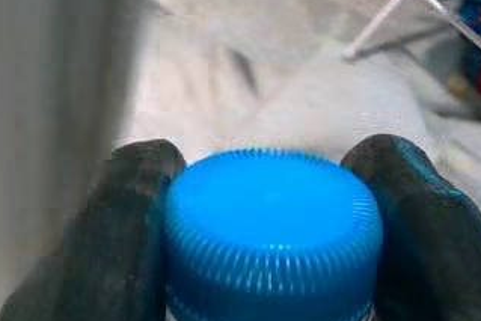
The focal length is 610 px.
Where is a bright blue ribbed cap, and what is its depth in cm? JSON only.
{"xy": [273, 246], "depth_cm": 6.9}
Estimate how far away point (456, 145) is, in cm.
115.4
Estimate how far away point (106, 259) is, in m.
0.063
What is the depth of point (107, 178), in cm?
8.0
